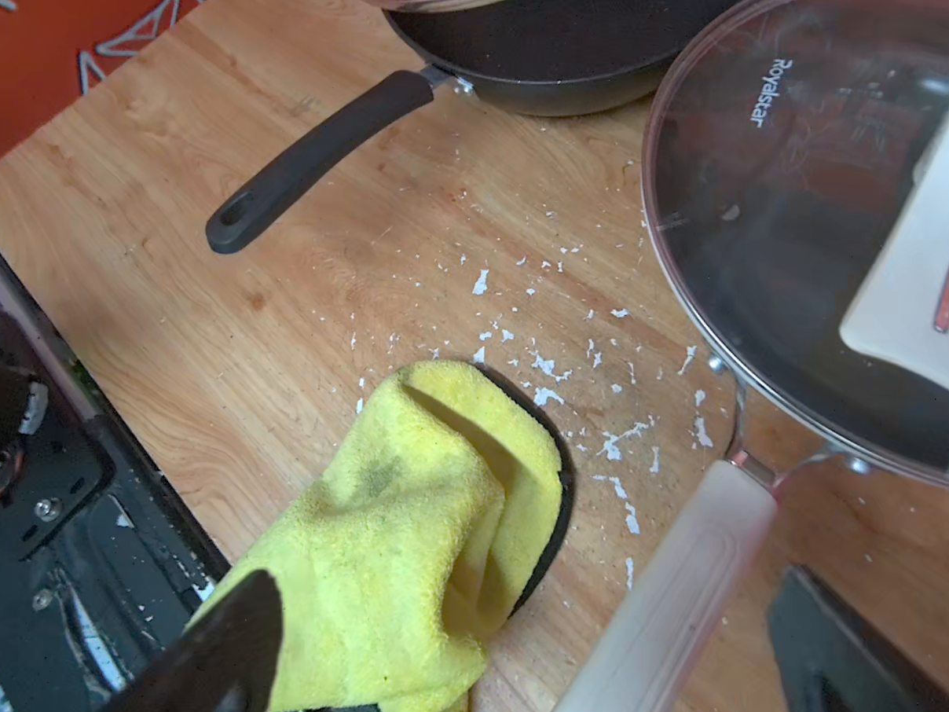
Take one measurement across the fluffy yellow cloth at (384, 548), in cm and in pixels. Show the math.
Real span ≈ 12.9 cm
Edge pixels: (309, 488), (490, 635)
Apparent span = √((490 - 309)² + (635 - 488)²) = 233 px
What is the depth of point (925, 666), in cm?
26.2
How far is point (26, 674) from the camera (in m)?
0.310
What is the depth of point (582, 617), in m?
0.291
